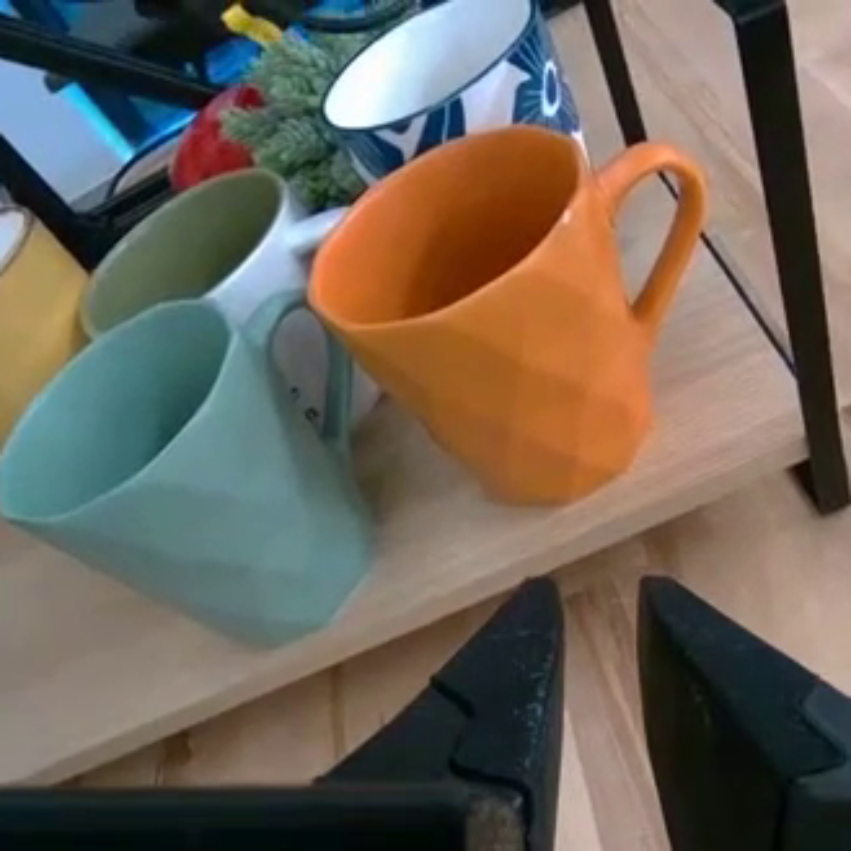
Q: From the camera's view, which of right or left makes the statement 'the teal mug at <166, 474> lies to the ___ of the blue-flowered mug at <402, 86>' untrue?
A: right
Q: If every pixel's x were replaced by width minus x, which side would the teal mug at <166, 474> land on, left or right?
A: right
